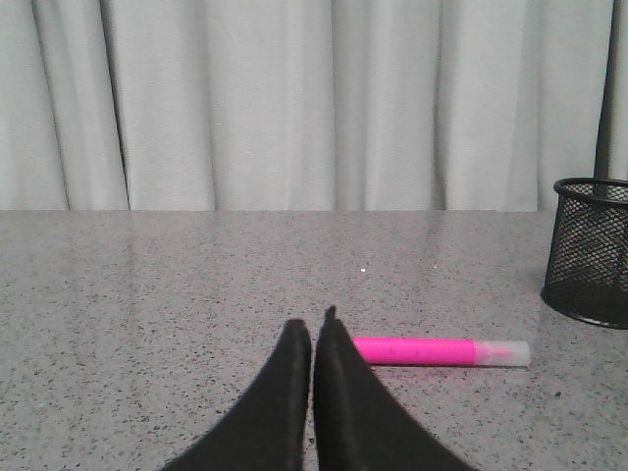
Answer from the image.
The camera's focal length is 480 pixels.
nearer item, the bin located at 591,249 vs the pen located at 436,351 - the pen
front-most of the surface at 187,217, the surface at 394,368 - the surface at 394,368
lens-to-surface at 588,126 distance - 26.9 inches
camera depth of the surface at 336,142 - 25.0 inches
